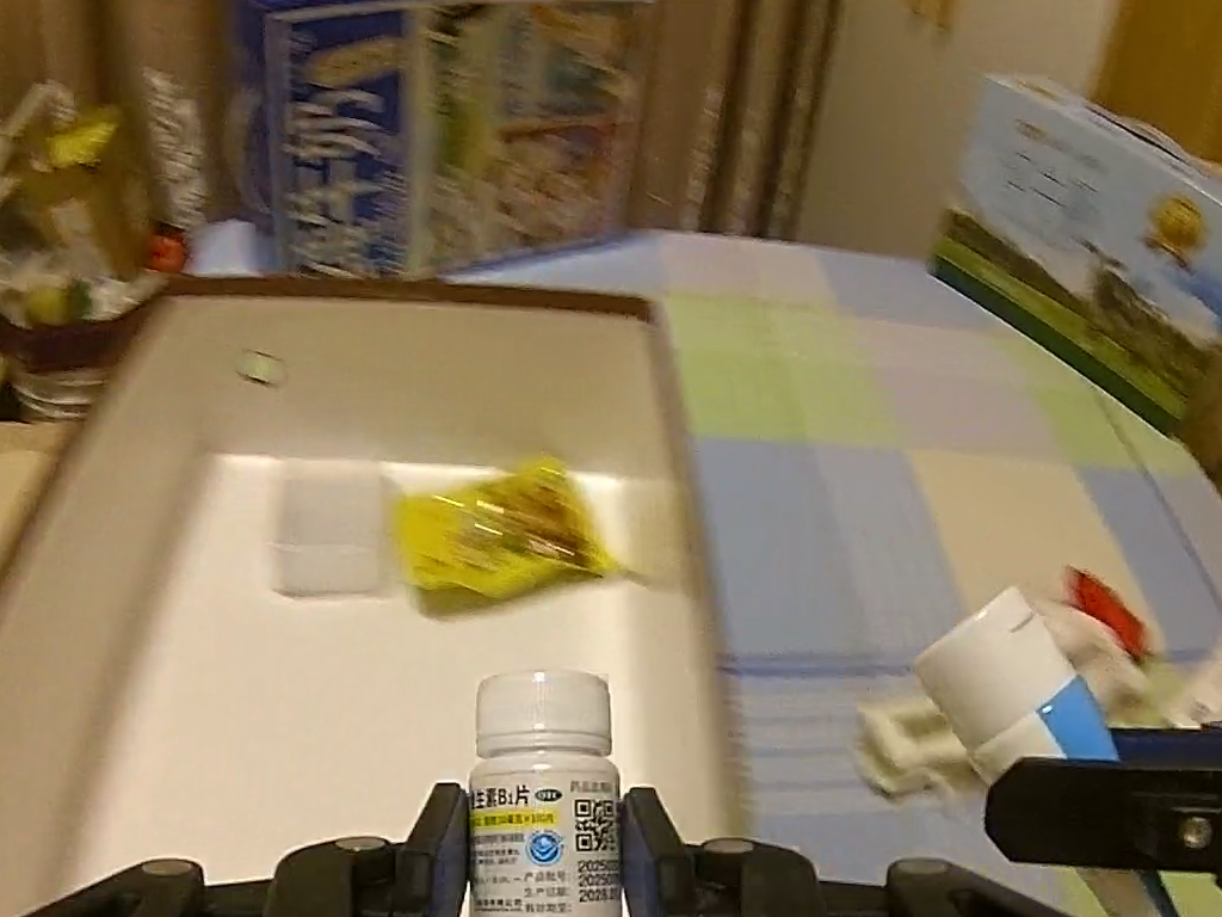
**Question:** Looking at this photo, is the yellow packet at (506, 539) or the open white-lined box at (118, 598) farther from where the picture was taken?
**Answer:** the yellow packet

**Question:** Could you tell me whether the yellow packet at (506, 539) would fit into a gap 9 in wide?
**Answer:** yep

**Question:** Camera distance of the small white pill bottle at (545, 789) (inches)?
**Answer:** 5.2 in

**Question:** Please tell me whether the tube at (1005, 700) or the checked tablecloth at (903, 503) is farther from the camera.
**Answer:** the checked tablecloth

